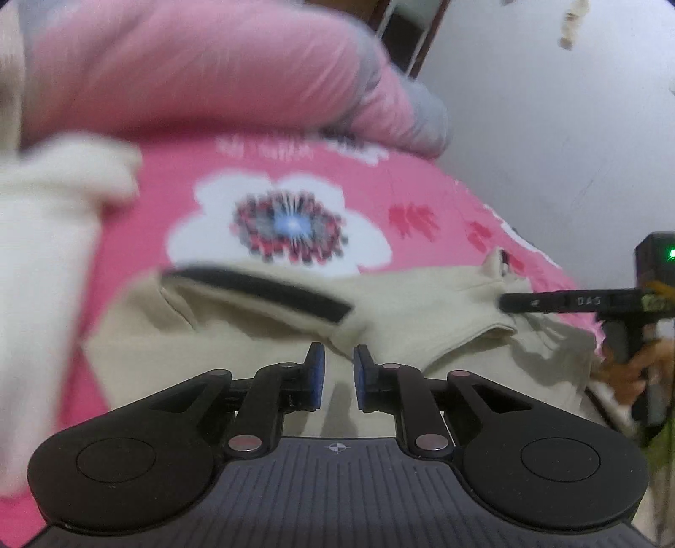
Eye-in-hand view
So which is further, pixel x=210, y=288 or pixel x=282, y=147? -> Pixel x=282, y=147.
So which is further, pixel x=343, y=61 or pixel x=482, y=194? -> Pixel x=482, y=194.
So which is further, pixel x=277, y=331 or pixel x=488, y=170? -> Pixel x=488, y=170.
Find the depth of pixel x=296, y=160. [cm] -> 46.5 cm.
